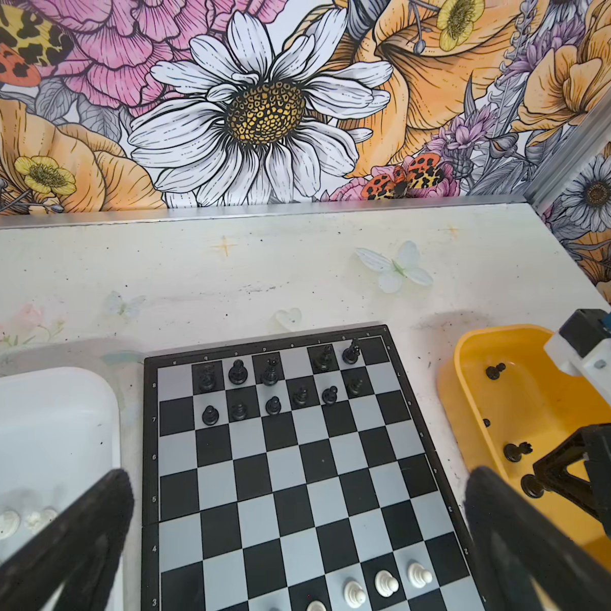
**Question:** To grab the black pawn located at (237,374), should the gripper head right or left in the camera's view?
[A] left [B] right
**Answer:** [A] left

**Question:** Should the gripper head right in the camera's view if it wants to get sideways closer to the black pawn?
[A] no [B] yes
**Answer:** [A] no

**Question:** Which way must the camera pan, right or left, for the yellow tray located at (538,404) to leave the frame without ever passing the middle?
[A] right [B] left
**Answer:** [B] left

